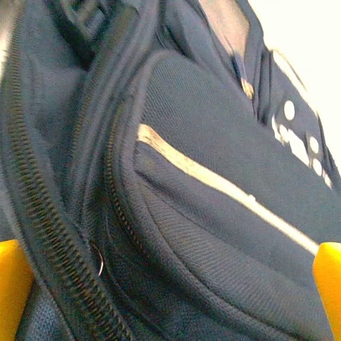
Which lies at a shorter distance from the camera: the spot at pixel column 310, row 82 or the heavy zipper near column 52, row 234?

The heavy zipper near column 52, row 234 is nearer the lens.

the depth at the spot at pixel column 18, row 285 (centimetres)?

Roughly 8.6 centimetres from the viewpoint.

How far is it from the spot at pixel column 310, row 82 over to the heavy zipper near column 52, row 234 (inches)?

About 20.6 inches apart.

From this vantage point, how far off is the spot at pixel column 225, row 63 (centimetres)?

It's about 23.6 centimetres away.

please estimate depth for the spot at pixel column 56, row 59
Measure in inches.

The camera is 4.7 inches from the spot at pixel column 56, row 59.

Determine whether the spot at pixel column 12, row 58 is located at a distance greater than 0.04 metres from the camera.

yes

